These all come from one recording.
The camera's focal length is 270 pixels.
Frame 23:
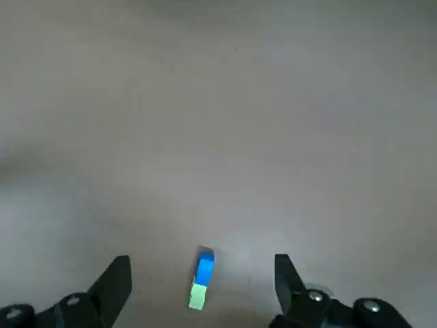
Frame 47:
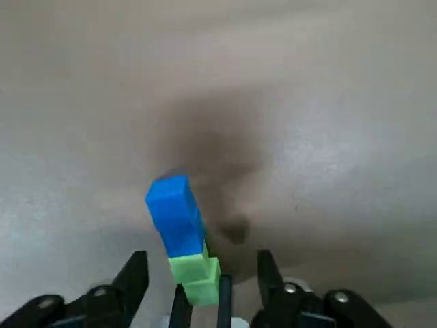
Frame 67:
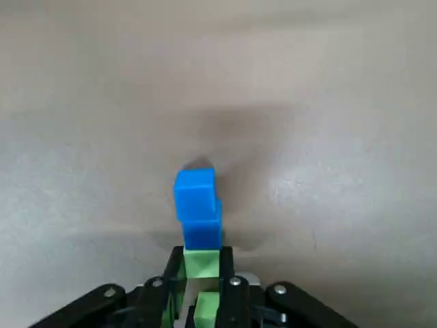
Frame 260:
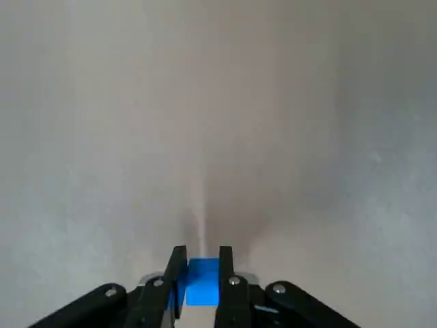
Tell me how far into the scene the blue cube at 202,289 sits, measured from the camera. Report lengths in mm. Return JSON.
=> {"estimate_mm": 135}
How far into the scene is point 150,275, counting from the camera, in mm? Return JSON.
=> {"estimate_mm": 190}
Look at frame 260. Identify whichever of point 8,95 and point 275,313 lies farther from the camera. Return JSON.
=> {"estimate": "point 8,95"}
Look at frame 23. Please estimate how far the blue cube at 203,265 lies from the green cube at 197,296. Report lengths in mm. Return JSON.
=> {"estimate_mm": 53}
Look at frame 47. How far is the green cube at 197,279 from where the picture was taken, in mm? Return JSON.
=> {"estimate_mm": 135}
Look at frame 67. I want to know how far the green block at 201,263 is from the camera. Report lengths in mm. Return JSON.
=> {"estimate_mm": 136}
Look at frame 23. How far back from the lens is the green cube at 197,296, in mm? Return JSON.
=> {"estimate_mm": 379}
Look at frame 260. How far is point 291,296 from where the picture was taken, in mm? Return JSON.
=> {"estimate_mm": 97}
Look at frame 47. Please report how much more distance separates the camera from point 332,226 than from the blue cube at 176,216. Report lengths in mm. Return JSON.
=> {"estimate_mm": 38}
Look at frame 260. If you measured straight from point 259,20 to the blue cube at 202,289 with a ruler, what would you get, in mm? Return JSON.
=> {"estimate_mm": 173}
